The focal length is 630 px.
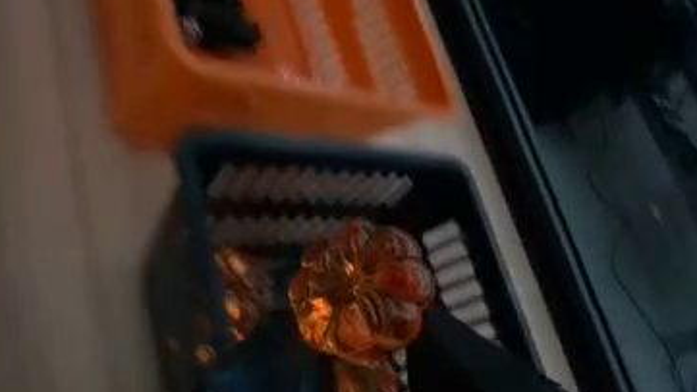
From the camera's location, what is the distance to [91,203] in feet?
0.592

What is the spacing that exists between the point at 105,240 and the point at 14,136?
0.039 meters

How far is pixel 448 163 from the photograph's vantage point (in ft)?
0.695

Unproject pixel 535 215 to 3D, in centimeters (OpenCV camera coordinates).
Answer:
(9.5, 1.0, 33.3)

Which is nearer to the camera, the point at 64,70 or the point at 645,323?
the point at 64,70

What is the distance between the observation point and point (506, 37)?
237.2 centimetres

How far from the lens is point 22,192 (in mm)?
167

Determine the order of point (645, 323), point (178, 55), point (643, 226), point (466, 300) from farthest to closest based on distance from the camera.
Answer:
point (643, 226)
point (645, 323)
point (466, 300)
point (178, 55)

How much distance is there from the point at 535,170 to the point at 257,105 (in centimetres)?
20.3

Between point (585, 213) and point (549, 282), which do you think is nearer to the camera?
point (549, 282)

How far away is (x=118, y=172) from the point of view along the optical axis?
0.191 metres

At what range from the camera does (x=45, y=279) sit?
0.161 metres

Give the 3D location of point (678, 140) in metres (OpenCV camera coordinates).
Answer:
(1.321, -0.221, 2.671)

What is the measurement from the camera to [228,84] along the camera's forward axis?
158mm

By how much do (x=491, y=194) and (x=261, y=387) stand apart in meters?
0.279

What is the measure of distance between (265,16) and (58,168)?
0.126 m

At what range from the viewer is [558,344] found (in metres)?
0.317
